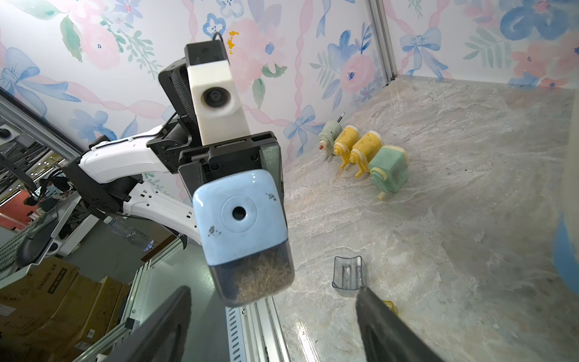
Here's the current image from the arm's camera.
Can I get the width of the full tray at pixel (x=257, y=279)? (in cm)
2.9 cm
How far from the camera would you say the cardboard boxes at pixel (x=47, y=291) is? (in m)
1.596 m
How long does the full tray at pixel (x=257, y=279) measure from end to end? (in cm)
5.0 cm
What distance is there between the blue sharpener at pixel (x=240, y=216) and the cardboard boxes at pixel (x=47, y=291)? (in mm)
2446 mm
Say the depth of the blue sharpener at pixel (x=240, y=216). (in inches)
5.0 in
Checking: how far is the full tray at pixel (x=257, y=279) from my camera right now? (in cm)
12.8 cm
